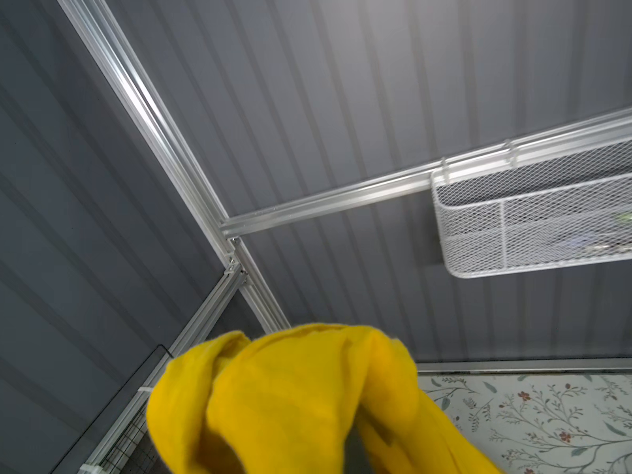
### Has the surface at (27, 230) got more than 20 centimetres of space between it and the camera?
Yes.

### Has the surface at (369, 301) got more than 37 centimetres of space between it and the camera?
Yes.

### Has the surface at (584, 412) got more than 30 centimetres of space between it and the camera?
Yes.

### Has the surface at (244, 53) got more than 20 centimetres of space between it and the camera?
Yes.

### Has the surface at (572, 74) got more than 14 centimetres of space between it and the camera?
Yes.

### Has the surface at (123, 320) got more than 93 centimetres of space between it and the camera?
No.

